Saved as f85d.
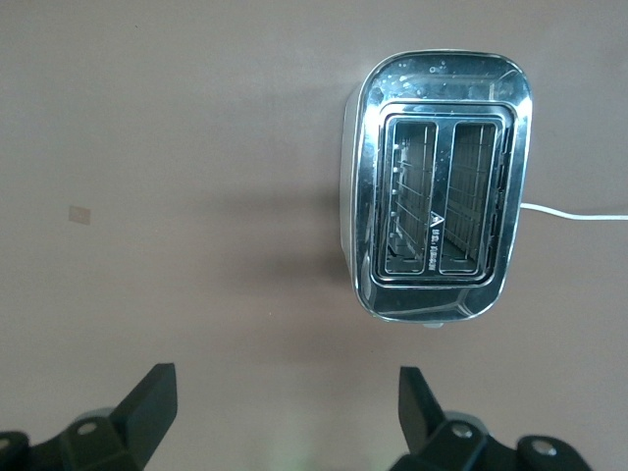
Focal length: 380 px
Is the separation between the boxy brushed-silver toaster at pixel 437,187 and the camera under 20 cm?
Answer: Nope.
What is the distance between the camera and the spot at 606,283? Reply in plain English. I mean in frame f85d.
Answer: Maybe 56.2 cm.
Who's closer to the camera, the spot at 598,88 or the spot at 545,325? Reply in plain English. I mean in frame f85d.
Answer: That's the spot at 598,88.
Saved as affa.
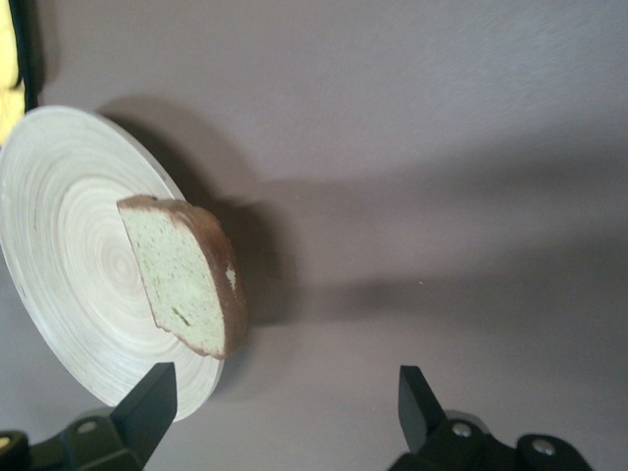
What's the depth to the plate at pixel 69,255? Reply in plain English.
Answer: 39.2 cm from the camera.
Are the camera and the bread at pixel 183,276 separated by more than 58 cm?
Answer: Nope.
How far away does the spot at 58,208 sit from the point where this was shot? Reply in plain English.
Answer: Looks like 37.1 cm.
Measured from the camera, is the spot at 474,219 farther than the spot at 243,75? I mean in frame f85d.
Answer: Nope.
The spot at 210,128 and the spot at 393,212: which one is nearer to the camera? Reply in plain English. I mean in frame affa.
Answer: That would be the spot at 393,212.
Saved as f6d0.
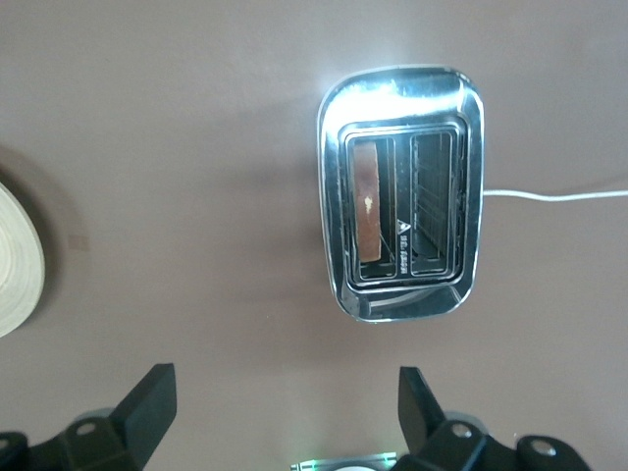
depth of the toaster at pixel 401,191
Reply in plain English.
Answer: Roughly 36.1 cm.
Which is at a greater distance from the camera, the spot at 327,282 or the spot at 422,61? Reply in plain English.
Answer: The spot at 327,282 is further.
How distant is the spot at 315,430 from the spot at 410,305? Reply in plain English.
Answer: Best guess: 40.4 cm.
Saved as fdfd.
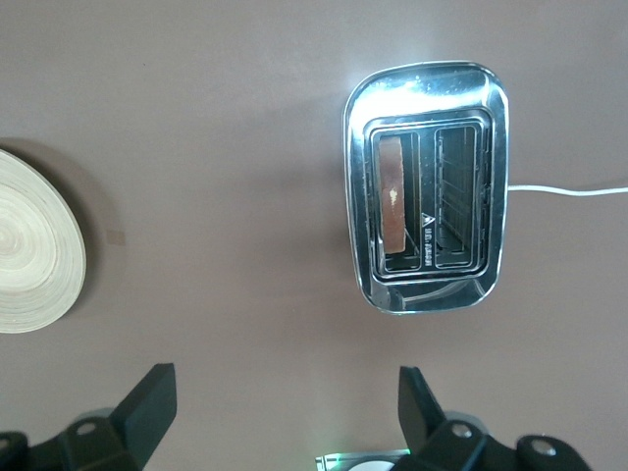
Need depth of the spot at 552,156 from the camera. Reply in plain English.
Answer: 52.7 cm or so.
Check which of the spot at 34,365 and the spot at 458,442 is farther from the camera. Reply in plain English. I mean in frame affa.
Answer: The spot at 34,365 lies farther out.
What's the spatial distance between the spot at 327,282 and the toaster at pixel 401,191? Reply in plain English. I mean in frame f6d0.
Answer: It comes to 26.0 cm.
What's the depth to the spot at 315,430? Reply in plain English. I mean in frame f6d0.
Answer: Estimated at 67.6 cm.
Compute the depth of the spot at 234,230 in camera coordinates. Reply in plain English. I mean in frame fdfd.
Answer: Depth: 58.2 cm.
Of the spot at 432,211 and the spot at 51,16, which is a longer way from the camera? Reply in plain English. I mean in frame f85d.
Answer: That's the spot at 51,16.
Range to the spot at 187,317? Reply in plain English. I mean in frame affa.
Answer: The depth is 27.5 cm.
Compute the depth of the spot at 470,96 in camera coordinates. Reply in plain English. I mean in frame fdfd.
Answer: The camera is 33.8 cm from the spot at 470,96.
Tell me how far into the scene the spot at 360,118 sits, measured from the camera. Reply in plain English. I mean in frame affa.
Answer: That's 23.2 cm.
